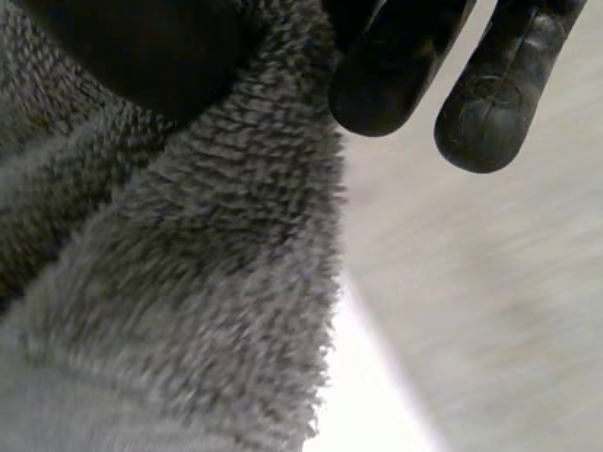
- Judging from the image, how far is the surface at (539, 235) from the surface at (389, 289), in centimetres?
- Somewhere around 16.5 centimetres.
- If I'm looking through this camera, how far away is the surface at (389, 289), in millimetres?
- Maybe 631 millimetres.
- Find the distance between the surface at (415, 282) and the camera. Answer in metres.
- Maybe 0.616 metres.
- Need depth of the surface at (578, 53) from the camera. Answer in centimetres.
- It's about 51.0 centimetres away.
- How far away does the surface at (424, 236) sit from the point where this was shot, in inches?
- Roughly 23.8 inches.
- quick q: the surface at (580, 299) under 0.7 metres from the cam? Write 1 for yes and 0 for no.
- 1
